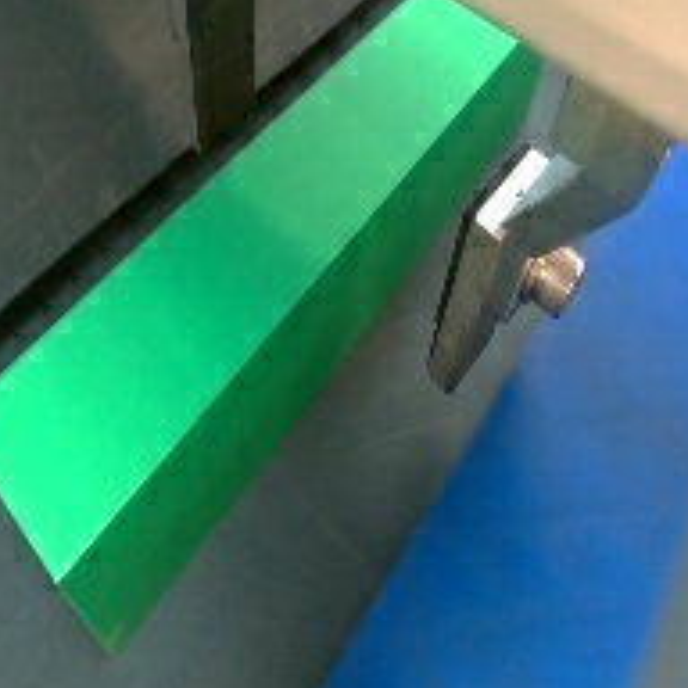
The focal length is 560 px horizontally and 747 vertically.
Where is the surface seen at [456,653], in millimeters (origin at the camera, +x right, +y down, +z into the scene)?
(18, 37, 91)

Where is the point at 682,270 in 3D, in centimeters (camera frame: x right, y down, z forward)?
(7.6, -1.3, 13.4)

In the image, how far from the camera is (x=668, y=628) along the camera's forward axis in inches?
5.29

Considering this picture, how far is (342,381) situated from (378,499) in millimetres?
28

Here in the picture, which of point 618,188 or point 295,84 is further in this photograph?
point 295,84

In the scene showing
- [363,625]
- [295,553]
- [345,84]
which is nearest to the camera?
[363,625]

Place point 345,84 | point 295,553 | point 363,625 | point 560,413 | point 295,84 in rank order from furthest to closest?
point 295,84 → point 345,84 → point 295,553 → point 560,413 → point 363,625

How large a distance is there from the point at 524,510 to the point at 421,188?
3.05 inches

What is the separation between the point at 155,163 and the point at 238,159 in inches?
1.98

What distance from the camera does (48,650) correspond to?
0.395ft

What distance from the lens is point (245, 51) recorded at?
143mm

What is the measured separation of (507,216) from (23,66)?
0.137 meters

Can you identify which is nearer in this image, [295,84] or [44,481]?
[44,481]

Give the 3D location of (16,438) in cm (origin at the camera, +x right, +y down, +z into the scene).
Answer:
(-6.4, 1.4, 10.3)

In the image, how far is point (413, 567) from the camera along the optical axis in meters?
0.097

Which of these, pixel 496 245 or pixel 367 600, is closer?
pixel 496 245

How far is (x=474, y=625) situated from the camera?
0.094 metres

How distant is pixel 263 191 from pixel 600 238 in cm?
8.1

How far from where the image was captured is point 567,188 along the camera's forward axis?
0.100 m

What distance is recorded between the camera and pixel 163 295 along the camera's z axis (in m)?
0.122

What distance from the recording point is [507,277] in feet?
0.379

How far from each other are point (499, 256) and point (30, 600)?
119mm

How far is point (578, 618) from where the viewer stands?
96 millimetres
